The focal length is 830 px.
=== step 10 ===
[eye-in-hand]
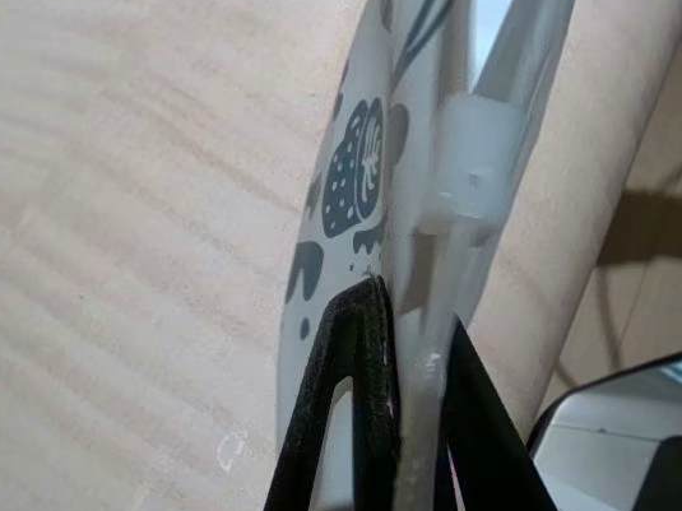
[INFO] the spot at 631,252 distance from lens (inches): 40.5
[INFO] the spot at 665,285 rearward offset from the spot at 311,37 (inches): 31.2
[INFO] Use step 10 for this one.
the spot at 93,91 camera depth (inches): 8.4
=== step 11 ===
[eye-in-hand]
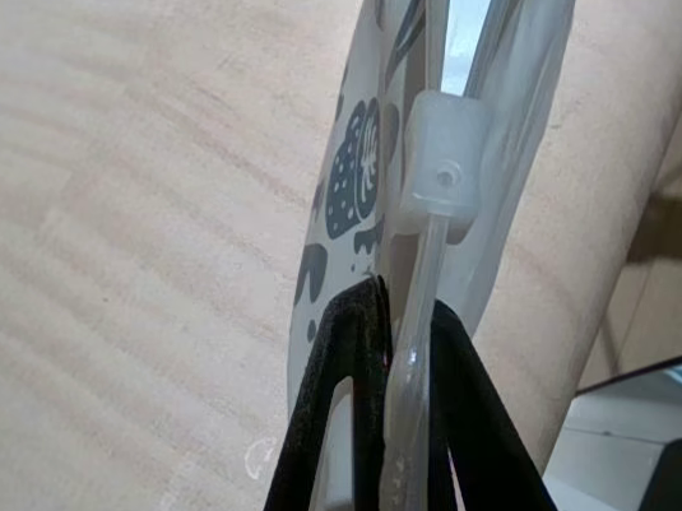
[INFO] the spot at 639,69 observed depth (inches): 9.0
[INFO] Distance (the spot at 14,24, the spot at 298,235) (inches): 3.7
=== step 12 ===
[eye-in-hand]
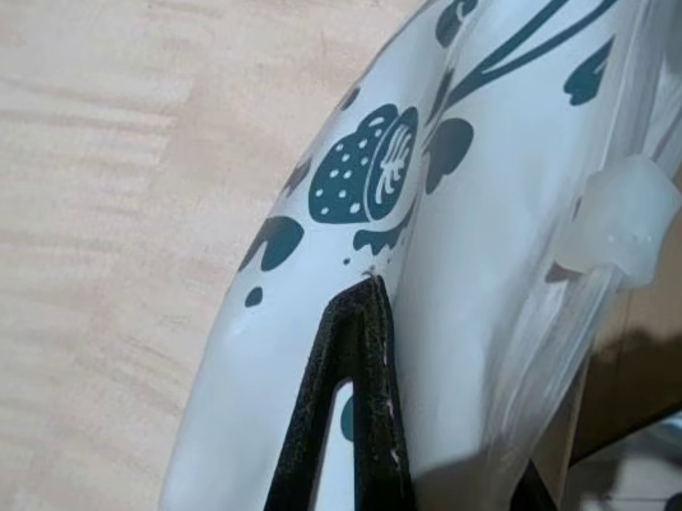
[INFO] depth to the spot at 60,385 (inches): 8.4
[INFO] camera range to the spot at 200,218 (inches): 9.3
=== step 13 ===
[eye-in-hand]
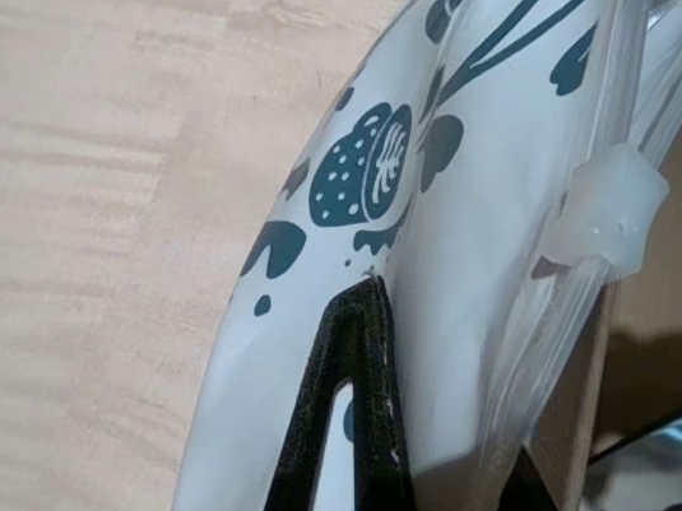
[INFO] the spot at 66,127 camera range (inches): 9.6
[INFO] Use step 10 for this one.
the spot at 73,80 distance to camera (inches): 8.5
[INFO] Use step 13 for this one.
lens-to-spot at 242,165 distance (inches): 9.4
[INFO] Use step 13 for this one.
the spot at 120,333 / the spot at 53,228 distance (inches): 1.5
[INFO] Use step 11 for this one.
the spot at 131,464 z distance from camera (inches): 6.9
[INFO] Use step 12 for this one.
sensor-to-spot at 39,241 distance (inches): 9.1
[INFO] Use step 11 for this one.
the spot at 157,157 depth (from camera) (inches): 8.1
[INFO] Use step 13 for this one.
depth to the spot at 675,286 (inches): 41.4
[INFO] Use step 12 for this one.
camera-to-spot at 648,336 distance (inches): 40.0
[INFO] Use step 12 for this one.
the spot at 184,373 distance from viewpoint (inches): 8.5
